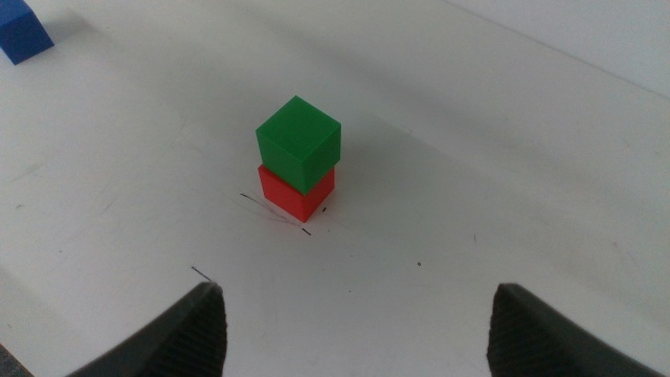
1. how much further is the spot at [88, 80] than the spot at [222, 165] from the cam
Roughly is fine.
Around 8cm
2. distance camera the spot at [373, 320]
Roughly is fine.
Around 39cm
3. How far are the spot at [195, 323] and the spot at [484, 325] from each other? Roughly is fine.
Around 34cm
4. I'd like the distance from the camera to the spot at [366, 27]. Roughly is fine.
Around 61cm
